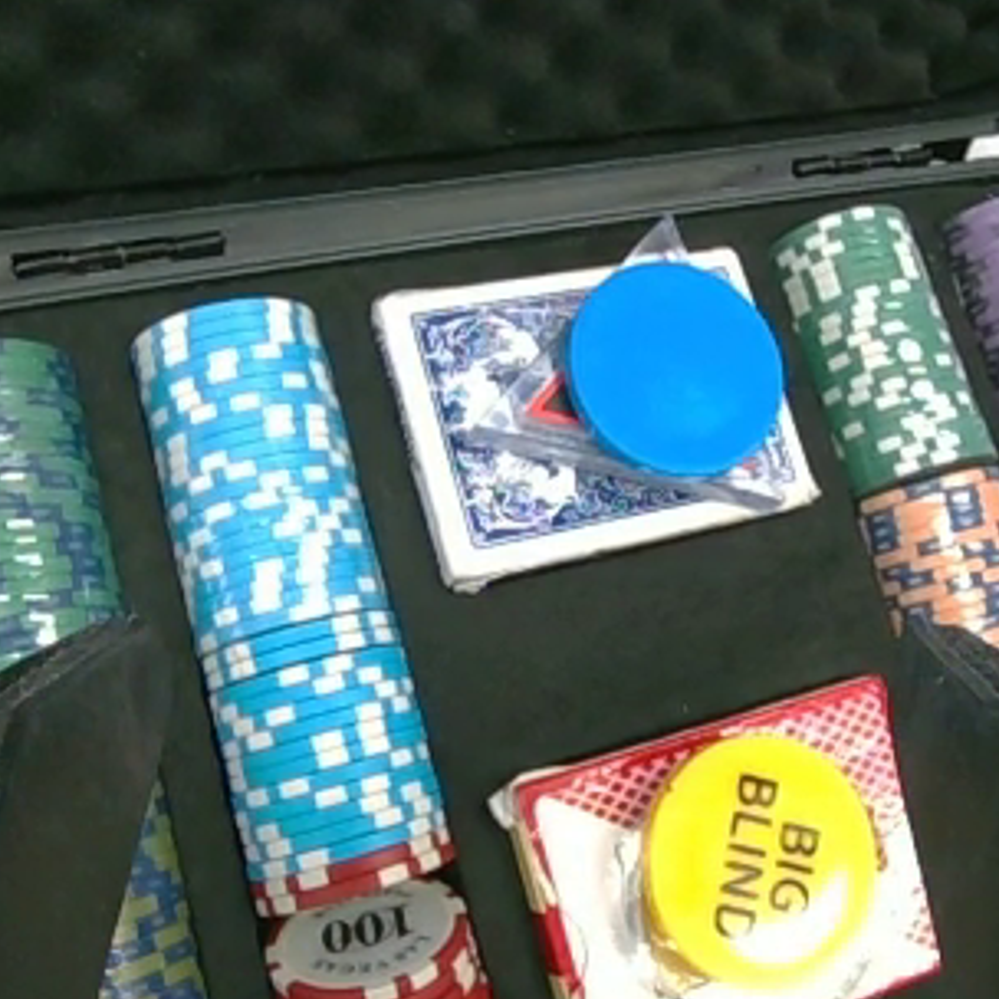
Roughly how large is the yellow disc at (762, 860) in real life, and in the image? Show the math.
Physical size ≈ 4.9 cm
Endpoints: (762, 734), (762, 987)
Size in the image = 987 - 734 = 253 px
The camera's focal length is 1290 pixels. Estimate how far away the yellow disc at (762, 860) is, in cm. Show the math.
Distance from the camera = focal length * physical size / size in the image = 1290 * 4.9 / 253 = 25.0 cm
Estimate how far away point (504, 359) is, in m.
0.286
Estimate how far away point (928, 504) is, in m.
0.301
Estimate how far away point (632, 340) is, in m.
0.279
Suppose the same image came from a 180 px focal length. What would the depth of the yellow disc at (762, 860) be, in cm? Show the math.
Distance from the camera = focal length * physical size / size in the image = 180 * 4.9 / 253 = 3.5 cm
